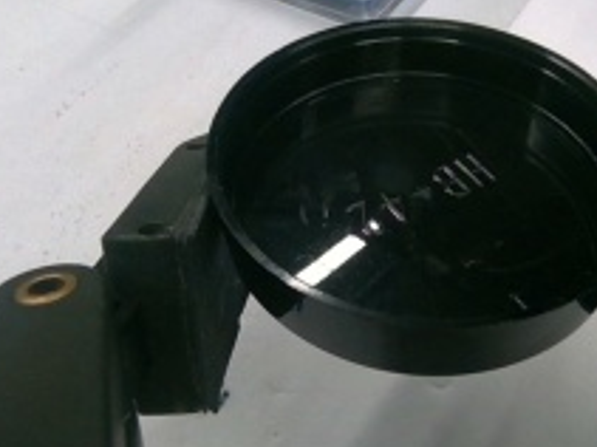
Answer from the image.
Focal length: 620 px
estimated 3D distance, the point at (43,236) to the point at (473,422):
127 mm
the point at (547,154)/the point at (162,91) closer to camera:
The point at (547,154)
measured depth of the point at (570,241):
73 mm
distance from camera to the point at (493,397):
127 mm
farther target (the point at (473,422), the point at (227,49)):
The point at (227,49)
